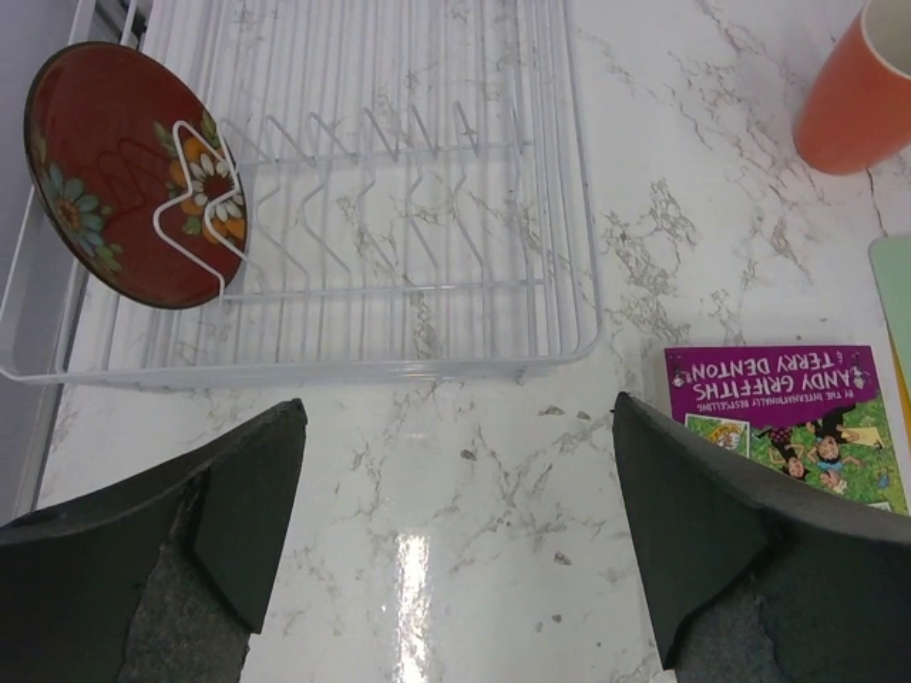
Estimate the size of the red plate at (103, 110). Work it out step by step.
Real size ~ 15.1 cm
Opposite edges: (91, 43), (171, 307)
Size in pixels = sqrt((171 - 91)**2 + (307 - 43)**2) = 276 px
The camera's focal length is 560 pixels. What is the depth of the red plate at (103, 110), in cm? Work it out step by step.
Depth = focal length * real size / size in pixels = 560 * 15.1 / 276 = 30.6 cm
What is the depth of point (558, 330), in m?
0.384
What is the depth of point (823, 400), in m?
0.334
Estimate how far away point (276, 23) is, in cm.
48.4
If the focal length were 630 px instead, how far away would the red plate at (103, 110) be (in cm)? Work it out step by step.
Depth = focal length * real size / size in pixels = 630 * 15.1 / 276 = 34.5 cm
